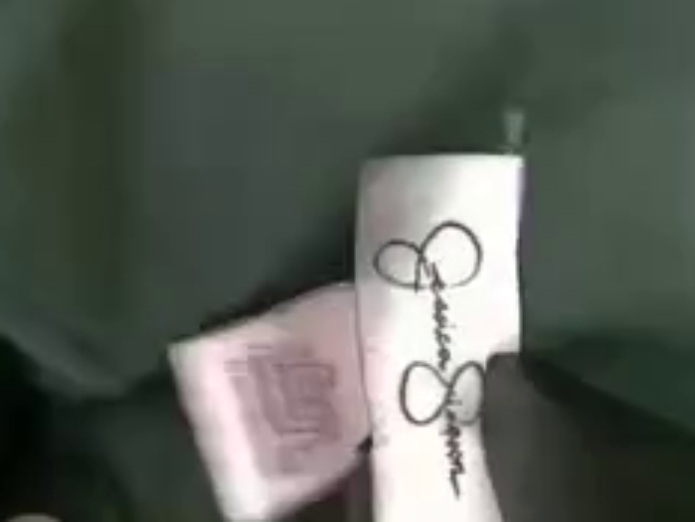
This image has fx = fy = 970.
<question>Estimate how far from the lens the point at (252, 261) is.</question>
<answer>11.0 cm</answer>
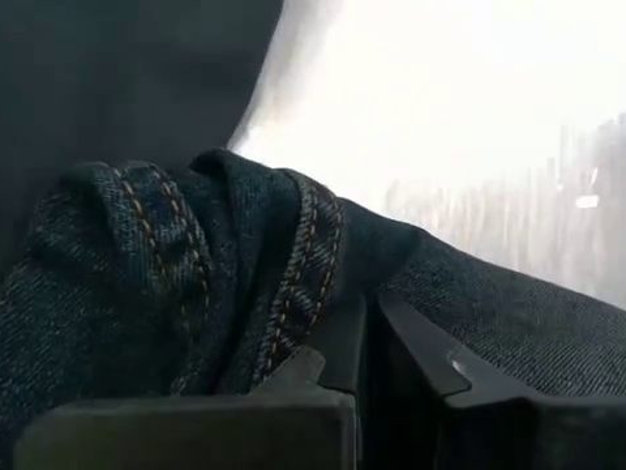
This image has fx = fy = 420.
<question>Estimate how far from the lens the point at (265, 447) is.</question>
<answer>3.6 cm</answer>
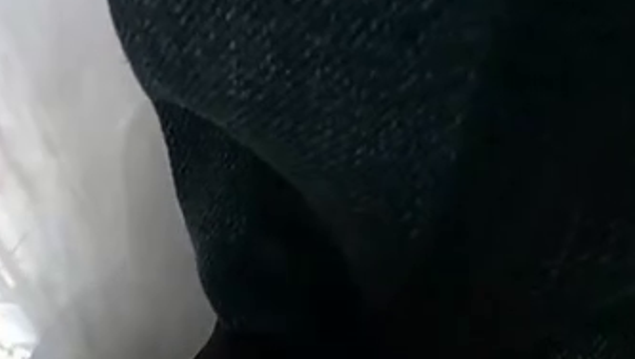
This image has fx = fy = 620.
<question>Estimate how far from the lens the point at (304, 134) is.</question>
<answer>8.8 cm</answer>
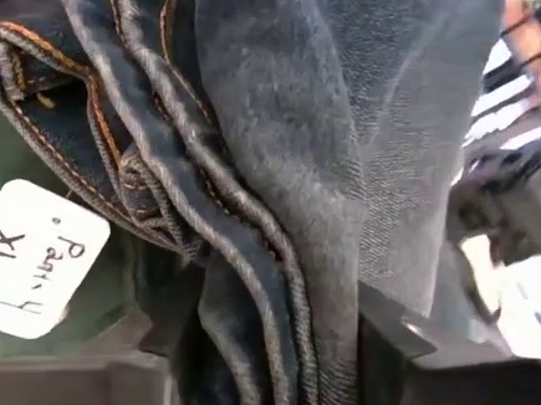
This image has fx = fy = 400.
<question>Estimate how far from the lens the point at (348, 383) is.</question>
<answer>7.5 cm</answer>
